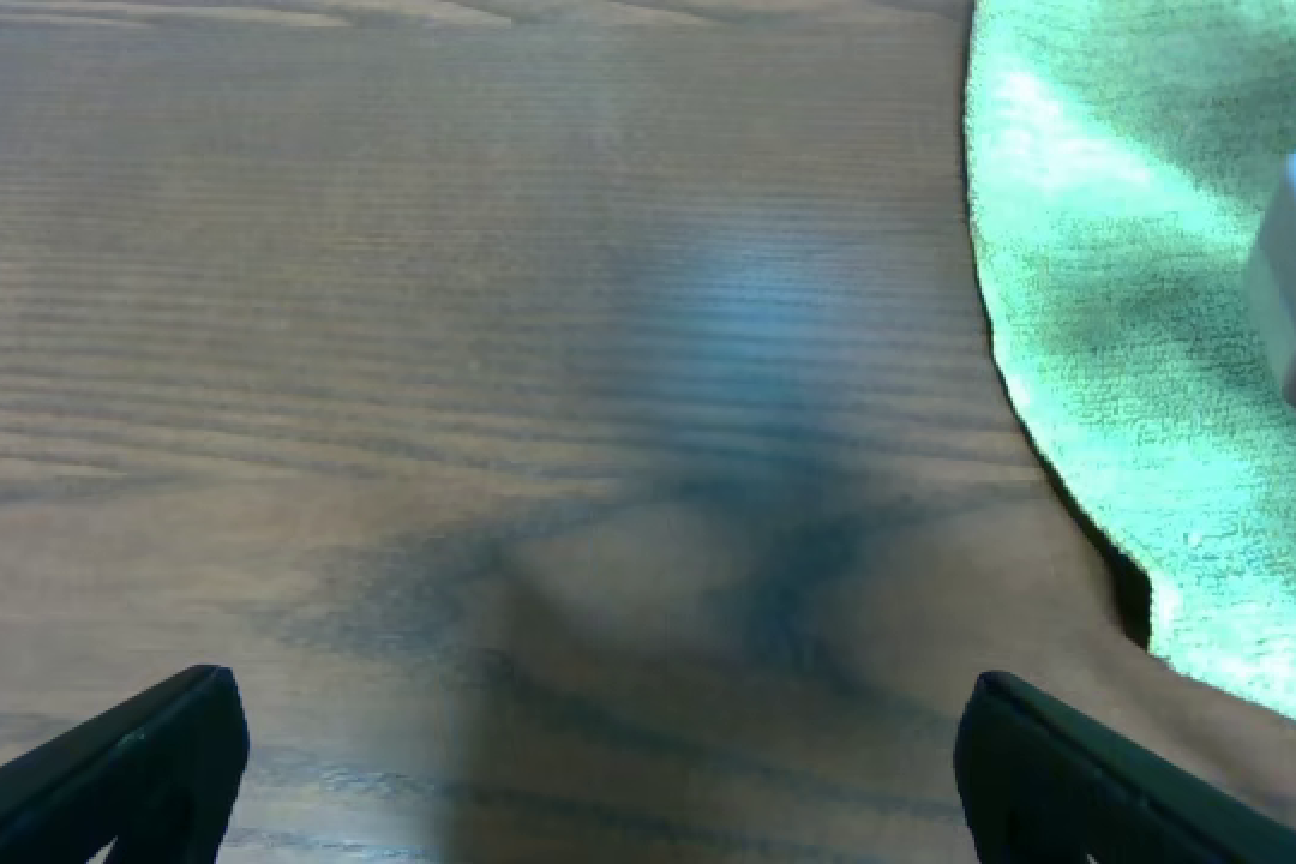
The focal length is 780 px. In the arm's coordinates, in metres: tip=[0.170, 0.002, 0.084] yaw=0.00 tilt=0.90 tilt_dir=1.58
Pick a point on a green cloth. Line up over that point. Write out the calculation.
Green cloth: pixel (1146, 99)
Going straight down, the gripper lands at: (594, 754)
Error right in the image ≈ 0.184 m
Error up in the image ≈ 0.203 m
Image right, in the arm's axes = (cos(yaw), sin(yaw)) = (cos(0.00), sin(0.00)) = (1.000, 0.000)
Image up, in the arm's axes = (-sin(yaw), cos(yaw)) = (0.000, 1.000)
Move = error right * image right + error up * image up = 0.184 * (1.000, 0.000) + 0.203 * (0.000, 1.000) = (0.184, 0.203) m
Goal = tip + move = (0.170, 0.002) + (0.184, 0.203) = (0.354, 0.205) m
Distance to move = sqrt(0.184^2 + 0.203^2) = 0.274 m
Lined up already (within 0.02 m)? 0.274 >= 0.02, so no
